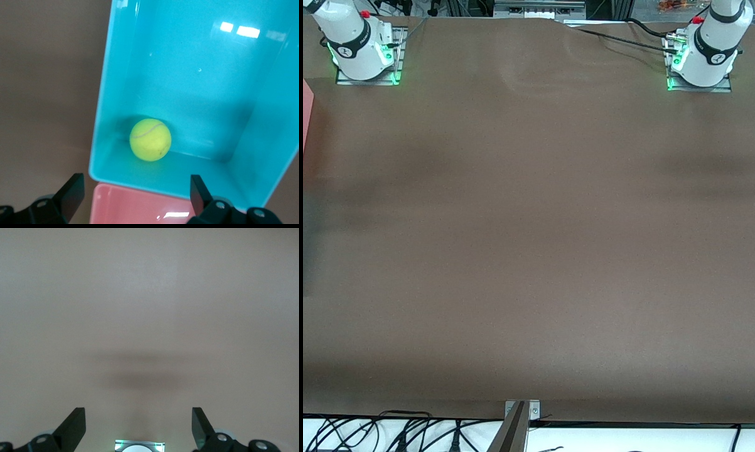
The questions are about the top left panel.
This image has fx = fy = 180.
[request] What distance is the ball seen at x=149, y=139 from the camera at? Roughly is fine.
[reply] around 270 mm
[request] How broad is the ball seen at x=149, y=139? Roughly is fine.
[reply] around 67 mm
